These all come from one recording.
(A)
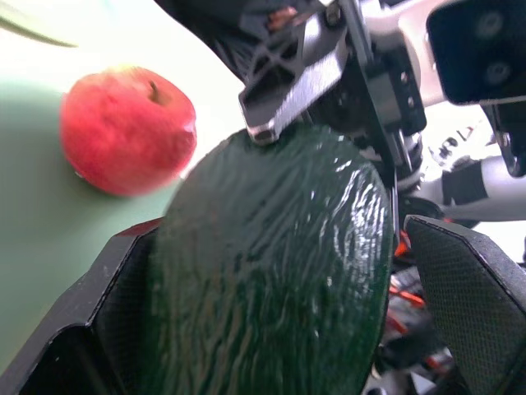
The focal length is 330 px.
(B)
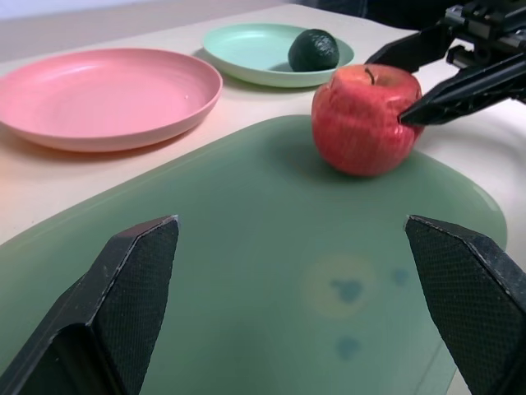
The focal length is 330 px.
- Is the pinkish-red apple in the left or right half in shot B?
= right
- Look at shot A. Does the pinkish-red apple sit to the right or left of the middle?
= left
